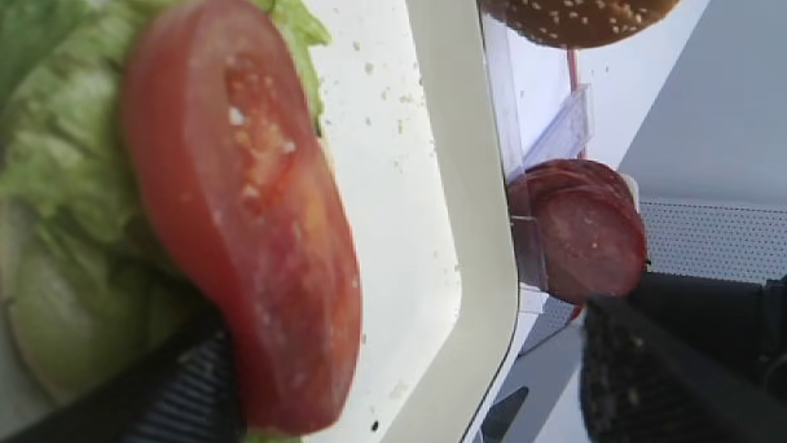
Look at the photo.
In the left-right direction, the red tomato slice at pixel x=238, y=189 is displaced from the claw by 3.1 cm to the left.
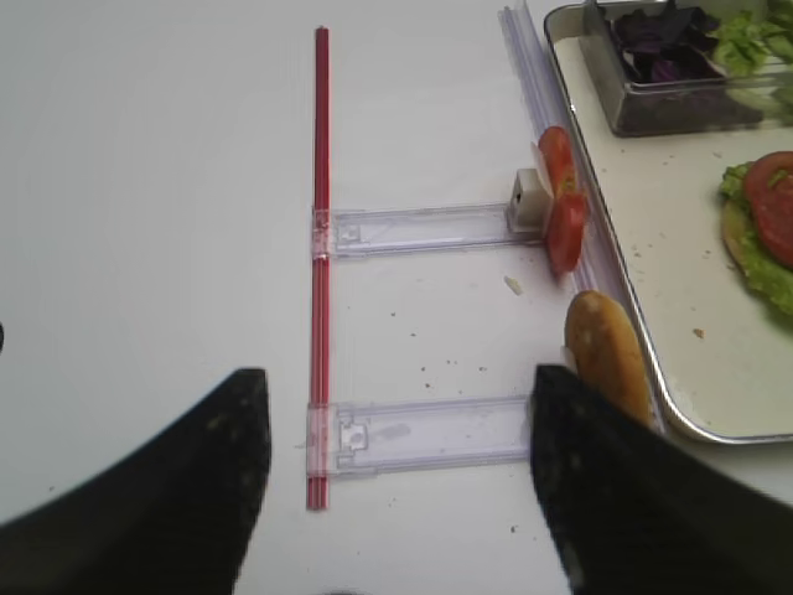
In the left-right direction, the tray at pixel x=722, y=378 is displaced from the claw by 18.4 cm to the right.
